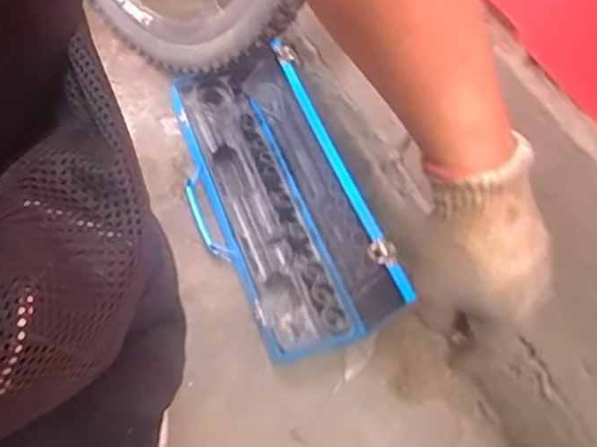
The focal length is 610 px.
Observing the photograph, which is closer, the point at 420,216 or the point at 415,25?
the point at 415,25

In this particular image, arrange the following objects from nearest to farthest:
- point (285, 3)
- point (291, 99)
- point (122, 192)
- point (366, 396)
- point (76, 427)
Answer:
point (122, 192)
point (76, 427)
point (285, 3)
point (366, 396)
point (291, 99)

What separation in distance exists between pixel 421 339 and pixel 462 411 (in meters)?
0.086

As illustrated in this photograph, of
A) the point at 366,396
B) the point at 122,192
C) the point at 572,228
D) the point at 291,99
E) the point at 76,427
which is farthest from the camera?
the point at 291,99

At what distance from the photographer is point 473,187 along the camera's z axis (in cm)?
38.4

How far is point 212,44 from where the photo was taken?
0.760 metres

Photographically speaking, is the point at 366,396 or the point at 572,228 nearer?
the point at 572,228

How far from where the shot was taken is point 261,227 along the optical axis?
78.8cm

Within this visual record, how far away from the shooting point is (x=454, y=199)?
1.292 ft

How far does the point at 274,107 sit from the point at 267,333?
0.315m

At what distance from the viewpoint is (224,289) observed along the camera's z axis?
0.769 meters

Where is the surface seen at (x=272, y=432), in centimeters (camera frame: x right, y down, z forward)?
(-3.2, 23.4, 70.0)

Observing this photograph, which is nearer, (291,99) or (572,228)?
(572,228)

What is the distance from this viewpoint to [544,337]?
2.111 feet

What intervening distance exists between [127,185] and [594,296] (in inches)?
19.44

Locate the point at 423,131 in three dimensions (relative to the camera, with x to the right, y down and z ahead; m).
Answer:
(0.072, -0.056, 0.387)

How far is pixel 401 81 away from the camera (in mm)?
369

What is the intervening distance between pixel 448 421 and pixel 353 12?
20.61 inches

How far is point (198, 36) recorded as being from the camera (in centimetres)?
77.3

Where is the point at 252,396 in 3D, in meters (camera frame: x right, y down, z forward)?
(-0.056, 0.202, 0.719)

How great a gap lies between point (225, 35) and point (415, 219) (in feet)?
1.046

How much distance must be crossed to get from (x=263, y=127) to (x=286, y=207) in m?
0.130

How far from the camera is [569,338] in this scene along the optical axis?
622 millimetres
